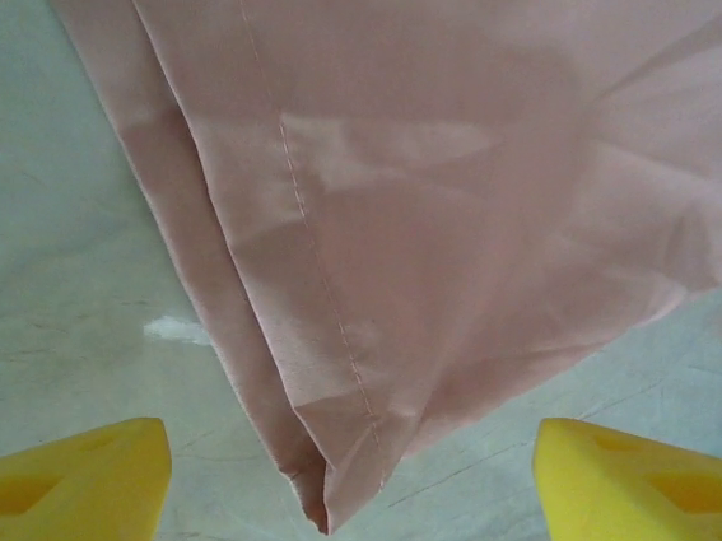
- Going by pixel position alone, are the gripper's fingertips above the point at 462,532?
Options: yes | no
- yes
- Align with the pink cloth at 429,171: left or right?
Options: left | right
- right
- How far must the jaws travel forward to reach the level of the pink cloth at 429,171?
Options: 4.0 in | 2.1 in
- 2.1 in
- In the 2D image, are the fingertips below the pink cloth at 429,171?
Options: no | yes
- yes
